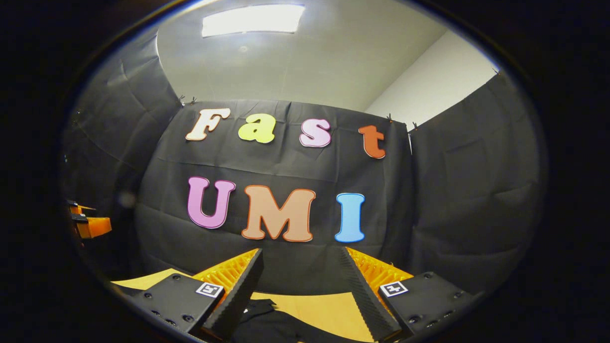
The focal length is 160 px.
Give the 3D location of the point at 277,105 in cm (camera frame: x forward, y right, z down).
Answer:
(111.0, -19.6, -55.3)

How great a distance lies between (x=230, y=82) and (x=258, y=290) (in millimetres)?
2730

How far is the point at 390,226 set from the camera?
788mm

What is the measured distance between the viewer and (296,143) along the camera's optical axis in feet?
3.20

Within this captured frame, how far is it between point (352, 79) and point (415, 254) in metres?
2.43

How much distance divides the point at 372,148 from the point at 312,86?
5.706 ft

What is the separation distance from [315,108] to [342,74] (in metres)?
1.36

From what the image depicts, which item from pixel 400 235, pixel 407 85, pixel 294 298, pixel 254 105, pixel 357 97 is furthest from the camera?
pixel 357 97

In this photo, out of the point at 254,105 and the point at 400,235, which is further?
the point at 254,105

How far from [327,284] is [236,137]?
1.08m

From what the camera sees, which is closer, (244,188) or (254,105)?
(244,188)

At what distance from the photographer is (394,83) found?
5.933ft

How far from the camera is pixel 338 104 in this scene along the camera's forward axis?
2.49 meters

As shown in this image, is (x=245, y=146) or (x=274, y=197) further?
(x=245, y=146)

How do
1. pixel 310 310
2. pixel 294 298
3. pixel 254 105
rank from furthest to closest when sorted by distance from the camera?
pixel 254 105, pixel 294 298, pixel 310 310

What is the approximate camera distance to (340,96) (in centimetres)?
232.6

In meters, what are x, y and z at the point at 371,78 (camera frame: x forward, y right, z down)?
(1.892, 0.957, -1.567)

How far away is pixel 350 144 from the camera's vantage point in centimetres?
100.5

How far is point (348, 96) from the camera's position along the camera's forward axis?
2.30 meters

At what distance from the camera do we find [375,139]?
1.04m

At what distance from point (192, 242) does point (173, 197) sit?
0.33 m

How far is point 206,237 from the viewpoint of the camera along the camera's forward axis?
0.67 metres

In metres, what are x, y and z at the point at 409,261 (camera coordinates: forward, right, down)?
(0.714, 0.664, 0.598)
